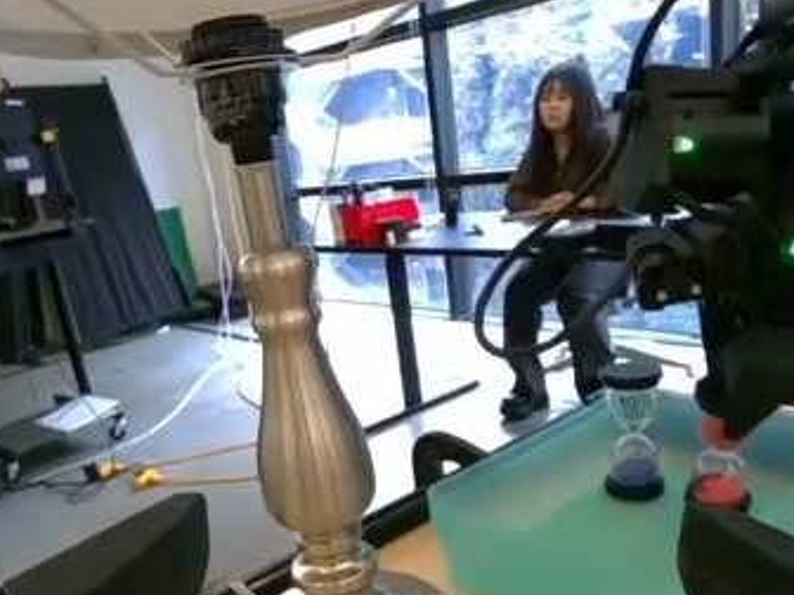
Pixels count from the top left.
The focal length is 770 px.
The lateral correction needed for the teal tray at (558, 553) is to the right.
The fingertips would draw even with the teal tray after a forward move of 27.8cm.
In my own camera frame, to point at the teal tray I have to go down.
